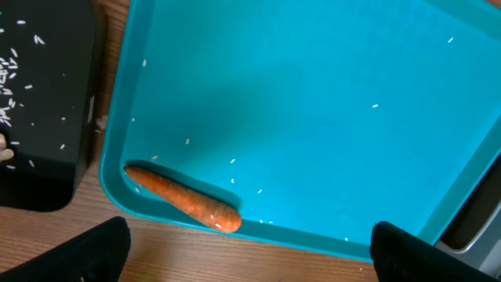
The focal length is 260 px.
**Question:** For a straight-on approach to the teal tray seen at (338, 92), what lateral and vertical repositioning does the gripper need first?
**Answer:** Right by 0.088 meters, then up by 0.004 meters

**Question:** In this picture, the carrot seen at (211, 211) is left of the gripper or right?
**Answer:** Left

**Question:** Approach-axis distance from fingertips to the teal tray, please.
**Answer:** 0.179 meters

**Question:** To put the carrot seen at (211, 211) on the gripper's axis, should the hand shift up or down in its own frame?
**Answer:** Down

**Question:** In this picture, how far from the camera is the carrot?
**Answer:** 0.257 meters

